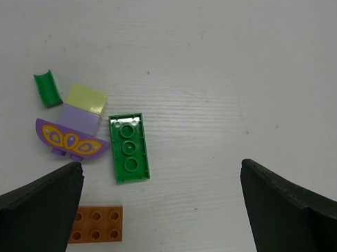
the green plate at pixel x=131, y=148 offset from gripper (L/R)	Left by 3 cm.
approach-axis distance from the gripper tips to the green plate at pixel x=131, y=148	8 cm.
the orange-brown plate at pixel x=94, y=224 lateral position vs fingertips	Left by 6 cm.
